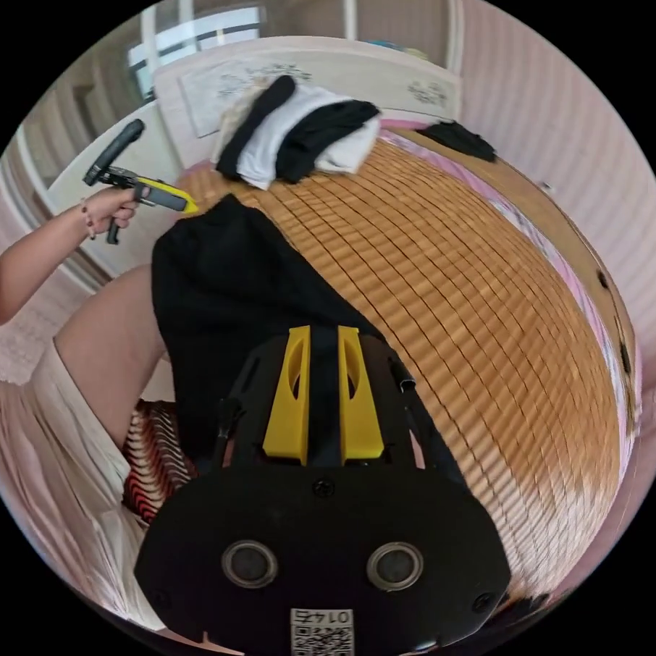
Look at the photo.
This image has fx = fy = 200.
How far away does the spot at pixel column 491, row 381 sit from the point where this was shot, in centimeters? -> Approximately 26.7 cm.
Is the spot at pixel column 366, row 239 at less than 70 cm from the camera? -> Yep.
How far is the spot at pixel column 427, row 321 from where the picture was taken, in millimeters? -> Approximately 311 mm.
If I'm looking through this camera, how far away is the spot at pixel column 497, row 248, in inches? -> Approximately 15.2 in.
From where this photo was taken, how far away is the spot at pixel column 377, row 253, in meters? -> Approximately 0.368 m.
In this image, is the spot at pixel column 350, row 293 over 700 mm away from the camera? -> Nope.
